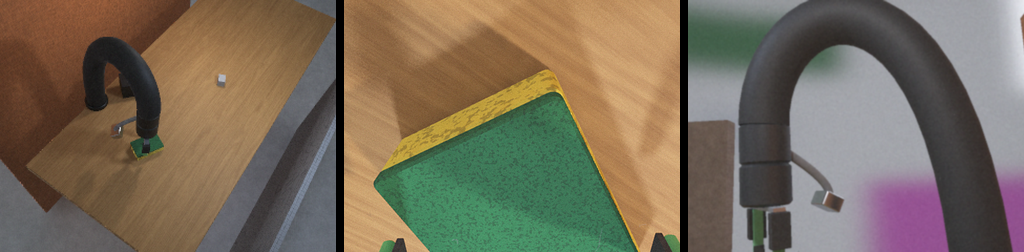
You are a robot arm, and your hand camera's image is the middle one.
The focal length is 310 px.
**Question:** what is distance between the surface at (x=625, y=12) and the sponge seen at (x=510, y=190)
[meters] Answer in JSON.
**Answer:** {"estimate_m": 0.071}

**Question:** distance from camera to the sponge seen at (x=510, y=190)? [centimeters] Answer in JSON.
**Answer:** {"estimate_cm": 10.3}

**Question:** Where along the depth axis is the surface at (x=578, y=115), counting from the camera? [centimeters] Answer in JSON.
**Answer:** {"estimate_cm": 12.2}

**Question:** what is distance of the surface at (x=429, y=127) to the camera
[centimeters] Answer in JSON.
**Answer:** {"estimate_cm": 12.1}

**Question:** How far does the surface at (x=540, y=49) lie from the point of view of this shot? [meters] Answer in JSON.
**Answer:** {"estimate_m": 0.111}

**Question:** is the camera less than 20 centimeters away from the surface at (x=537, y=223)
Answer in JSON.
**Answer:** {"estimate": true}

